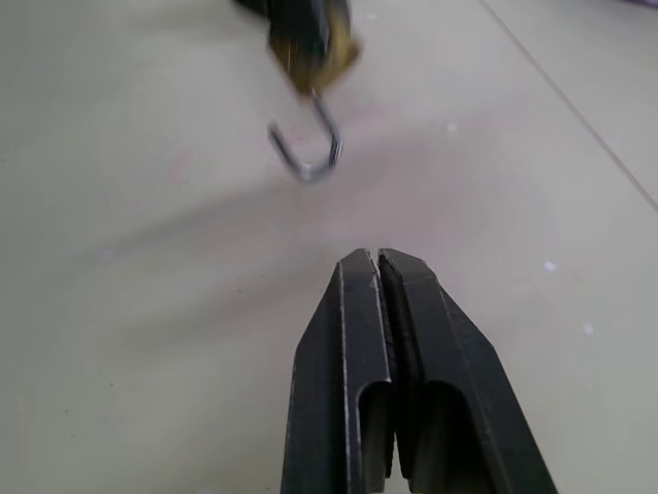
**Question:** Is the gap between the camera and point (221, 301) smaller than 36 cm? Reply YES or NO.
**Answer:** YES

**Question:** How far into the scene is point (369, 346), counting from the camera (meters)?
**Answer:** 0.063 m

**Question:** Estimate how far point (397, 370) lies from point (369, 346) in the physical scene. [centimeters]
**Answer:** 0.6 cm

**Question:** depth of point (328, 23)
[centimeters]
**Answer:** 11.6 cm

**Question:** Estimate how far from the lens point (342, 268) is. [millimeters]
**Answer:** 79 mm

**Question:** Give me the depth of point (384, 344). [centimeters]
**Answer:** 6.4 cm

